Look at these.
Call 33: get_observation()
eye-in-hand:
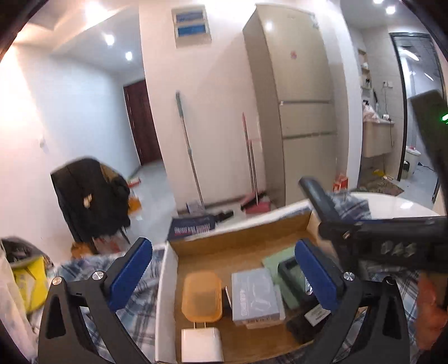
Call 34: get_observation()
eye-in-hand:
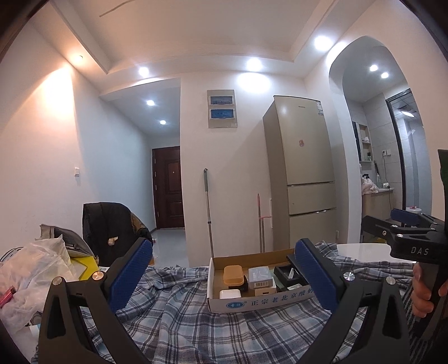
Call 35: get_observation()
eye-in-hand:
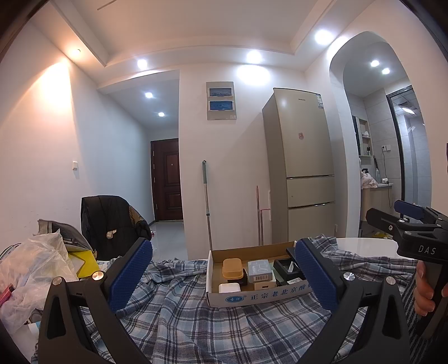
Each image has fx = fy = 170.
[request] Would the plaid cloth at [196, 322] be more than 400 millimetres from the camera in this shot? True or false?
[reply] false
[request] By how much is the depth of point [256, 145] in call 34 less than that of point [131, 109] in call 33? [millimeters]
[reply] 1605 millimetres
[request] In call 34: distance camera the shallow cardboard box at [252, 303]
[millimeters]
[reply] 256 millimetres
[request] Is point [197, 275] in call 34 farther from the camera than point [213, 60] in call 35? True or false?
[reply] false
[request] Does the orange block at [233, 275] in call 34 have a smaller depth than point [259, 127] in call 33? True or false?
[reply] true
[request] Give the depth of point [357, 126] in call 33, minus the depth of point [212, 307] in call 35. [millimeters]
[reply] 945 millimetres
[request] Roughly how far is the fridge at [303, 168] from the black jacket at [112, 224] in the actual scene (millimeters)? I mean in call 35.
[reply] 1685 millimetres
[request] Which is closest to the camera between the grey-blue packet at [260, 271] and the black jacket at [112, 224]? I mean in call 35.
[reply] the grey-blue packet
